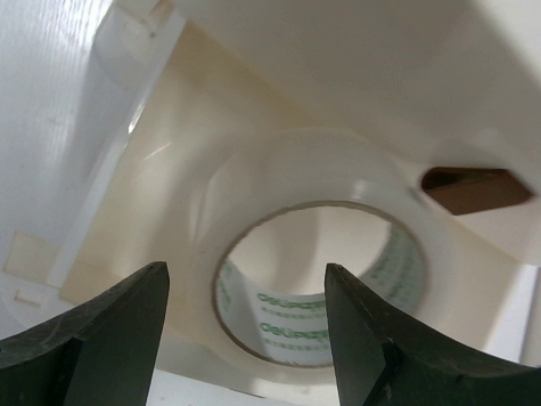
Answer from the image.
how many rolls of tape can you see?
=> just one
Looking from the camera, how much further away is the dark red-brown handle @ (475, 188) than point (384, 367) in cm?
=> The dark red-brown handle @ (475, 188) sits 8.1 centimetres further back.
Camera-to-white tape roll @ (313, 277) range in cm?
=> Estimated at 36.8 centimetres.
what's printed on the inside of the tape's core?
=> repeated green lettering
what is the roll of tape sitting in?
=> an off-white open drawer or bin
